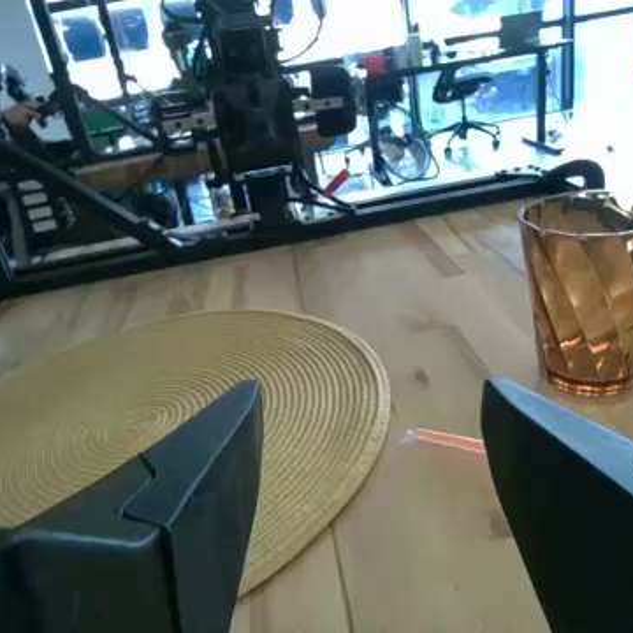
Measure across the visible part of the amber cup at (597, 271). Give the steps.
Physical span ≈ 13.4 cm
Edges: (597, 192), (597, 394)
Span in pixels = 394 − 192 = 202 px
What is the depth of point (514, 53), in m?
4.126
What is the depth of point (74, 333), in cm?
59.1
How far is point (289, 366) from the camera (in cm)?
45.3
